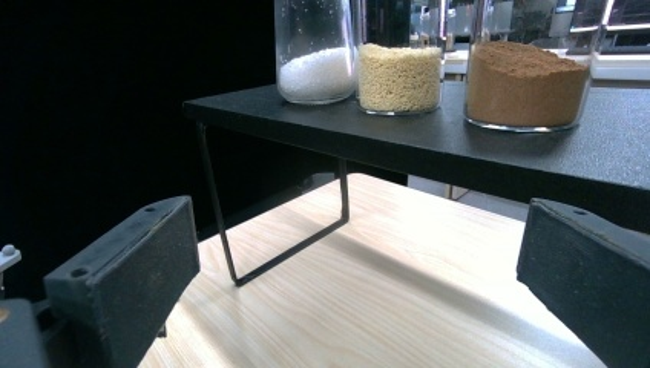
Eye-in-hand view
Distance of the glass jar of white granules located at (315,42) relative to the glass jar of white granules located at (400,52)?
About 71mm

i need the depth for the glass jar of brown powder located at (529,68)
About 154mm

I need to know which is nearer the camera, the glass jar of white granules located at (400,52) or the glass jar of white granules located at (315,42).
The glass jar of white granules located at (400,52)

